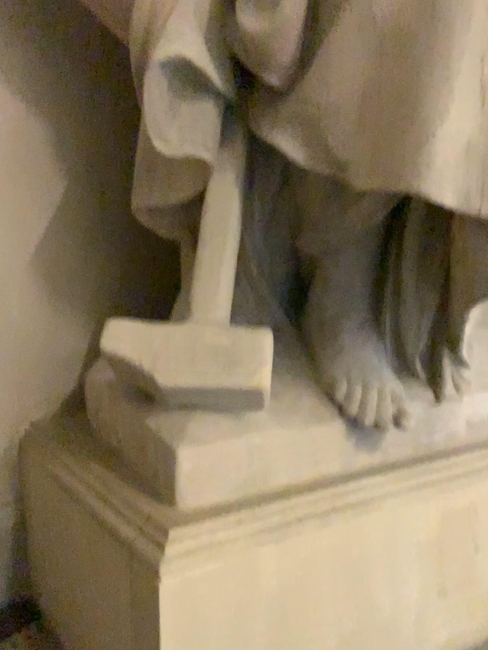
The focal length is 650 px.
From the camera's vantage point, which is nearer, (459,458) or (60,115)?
(459,458)

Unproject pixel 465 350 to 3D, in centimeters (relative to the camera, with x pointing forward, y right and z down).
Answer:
(187, 65, 7)

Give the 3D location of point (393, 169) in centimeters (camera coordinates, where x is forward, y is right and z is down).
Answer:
(111, 26, -27)

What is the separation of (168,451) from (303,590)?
40 centimetres

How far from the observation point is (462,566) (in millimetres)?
1571

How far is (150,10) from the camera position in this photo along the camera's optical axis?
1510mm

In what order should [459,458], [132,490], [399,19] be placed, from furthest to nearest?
[459,458]
[132,490]
[399,19]

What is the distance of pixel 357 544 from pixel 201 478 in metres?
0.39

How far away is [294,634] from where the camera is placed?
1.29 m

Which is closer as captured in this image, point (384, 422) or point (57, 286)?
point (384, 422)

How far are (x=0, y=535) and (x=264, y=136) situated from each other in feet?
4.37

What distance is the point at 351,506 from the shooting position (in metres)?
1.36

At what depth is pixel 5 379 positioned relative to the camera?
1881 mm

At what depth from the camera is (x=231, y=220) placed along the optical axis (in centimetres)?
145

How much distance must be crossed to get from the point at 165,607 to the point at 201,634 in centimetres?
10

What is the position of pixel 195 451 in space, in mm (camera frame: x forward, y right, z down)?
(1244, -94, 245)

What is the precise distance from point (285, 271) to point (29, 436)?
2.89ft

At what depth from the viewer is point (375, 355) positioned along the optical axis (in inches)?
59.1

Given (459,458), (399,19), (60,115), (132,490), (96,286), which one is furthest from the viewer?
(96,286)

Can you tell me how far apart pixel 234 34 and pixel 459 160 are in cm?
64

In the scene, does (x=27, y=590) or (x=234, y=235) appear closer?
(x=234, y=235)

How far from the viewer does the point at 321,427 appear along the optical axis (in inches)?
55.4

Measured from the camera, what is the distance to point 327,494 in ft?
4.42
